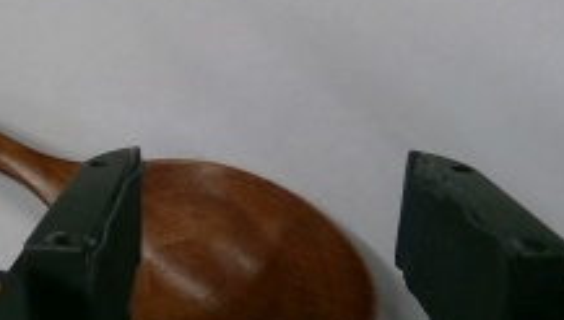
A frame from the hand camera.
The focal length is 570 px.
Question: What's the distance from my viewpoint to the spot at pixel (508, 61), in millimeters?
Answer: ~142 mm

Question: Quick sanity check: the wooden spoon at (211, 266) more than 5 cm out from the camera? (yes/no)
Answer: yes

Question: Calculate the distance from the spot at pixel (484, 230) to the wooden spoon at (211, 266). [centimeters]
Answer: ~4.3 cm

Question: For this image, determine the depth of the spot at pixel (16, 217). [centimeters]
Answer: ~13.0 cm

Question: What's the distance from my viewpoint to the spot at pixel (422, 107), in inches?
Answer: ~5.4 in

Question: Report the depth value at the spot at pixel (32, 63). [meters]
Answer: ~0.150 m

